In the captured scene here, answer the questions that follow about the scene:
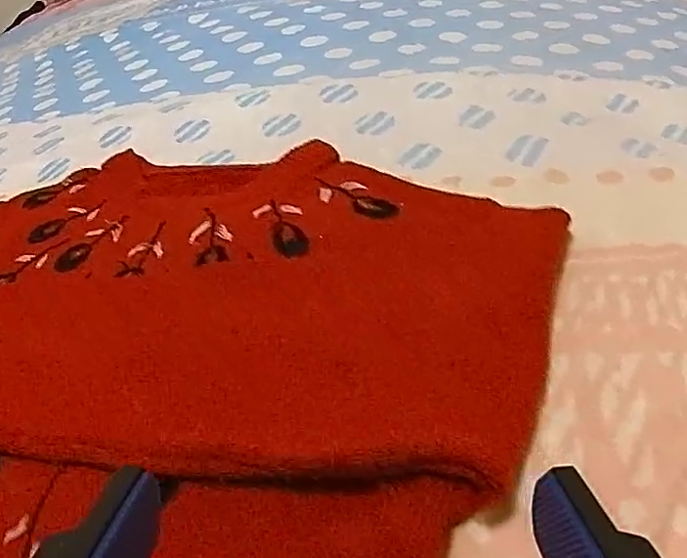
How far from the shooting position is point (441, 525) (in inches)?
6.38

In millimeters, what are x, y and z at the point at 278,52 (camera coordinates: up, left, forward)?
(236, 68, 594)

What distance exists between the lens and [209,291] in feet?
0.899

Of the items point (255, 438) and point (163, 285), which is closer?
point (255, 438)

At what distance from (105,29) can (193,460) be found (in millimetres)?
912

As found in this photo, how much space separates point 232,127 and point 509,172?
215mm

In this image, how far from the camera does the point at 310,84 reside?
483 mm

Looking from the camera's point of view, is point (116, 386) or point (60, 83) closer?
point (116, 386)

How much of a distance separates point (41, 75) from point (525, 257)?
733 mm

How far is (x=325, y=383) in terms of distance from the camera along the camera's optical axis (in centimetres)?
21.2

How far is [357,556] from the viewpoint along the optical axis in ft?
0.521

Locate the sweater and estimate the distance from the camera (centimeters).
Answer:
[182,346], 24.0 centimeters

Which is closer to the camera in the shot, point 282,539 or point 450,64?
point 282,539

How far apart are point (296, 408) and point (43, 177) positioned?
13.66 inches

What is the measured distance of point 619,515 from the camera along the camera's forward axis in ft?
0.536

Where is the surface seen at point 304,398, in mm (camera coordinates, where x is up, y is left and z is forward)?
(-41, 14, 206)

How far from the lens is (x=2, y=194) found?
1.419 feet

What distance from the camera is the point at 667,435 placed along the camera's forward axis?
18.6cm
